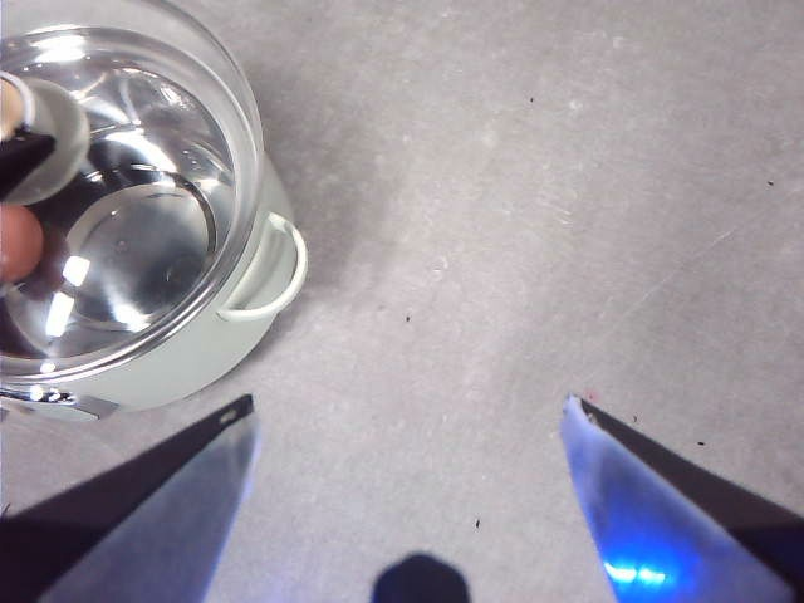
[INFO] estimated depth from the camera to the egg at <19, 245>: 39.3 cm
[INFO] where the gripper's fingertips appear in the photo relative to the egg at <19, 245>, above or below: below
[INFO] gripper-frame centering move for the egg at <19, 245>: left: 27.1 cm / down: 3.5 cm
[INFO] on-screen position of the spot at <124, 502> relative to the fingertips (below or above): below
